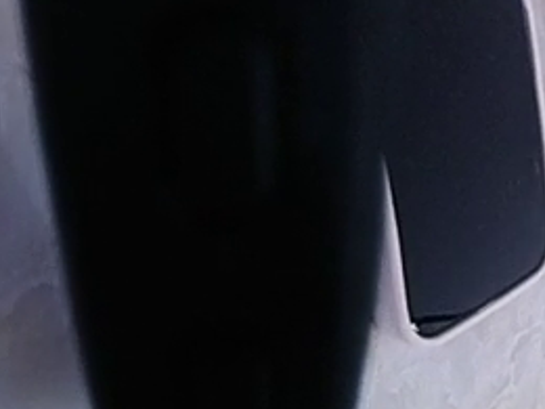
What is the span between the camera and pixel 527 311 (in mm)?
240

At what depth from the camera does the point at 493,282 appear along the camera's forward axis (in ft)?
0.67

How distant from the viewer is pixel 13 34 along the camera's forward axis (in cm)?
12.8

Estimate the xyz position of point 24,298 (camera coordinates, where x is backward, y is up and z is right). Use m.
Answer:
(-0.132, -0.017, -0.046)

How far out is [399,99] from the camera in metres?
0.17

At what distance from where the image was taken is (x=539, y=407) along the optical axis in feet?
0.83

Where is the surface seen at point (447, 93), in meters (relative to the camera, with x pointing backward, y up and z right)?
(-0.185, 0.029, 0.045)

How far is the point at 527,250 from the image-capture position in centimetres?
21.4

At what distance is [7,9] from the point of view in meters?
0.13

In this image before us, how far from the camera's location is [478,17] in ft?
0.63

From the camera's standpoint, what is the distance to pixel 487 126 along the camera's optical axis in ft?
0.65

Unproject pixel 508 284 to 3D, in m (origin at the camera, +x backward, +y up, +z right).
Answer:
(-0.208, -0.022, 0.069)
